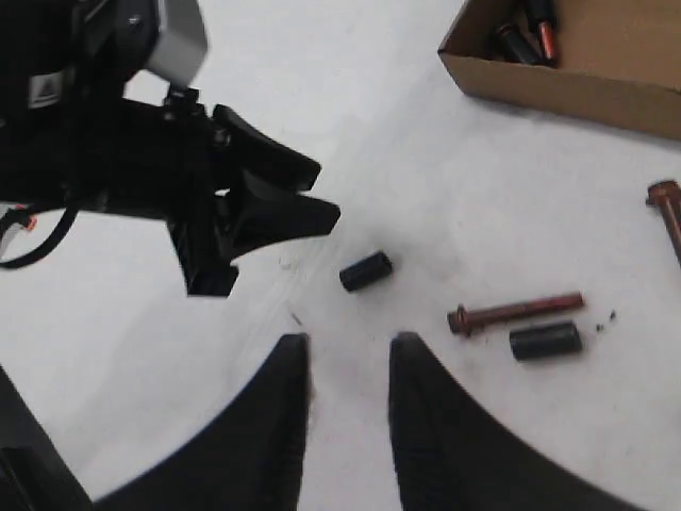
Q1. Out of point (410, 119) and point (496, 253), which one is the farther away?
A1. point (410, 119)

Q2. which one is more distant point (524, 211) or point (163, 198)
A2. point (524, 211)

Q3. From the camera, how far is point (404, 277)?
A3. 0.347 m

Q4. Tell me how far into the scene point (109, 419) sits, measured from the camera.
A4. 0.440 m

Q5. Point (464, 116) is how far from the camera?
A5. 0.368 m

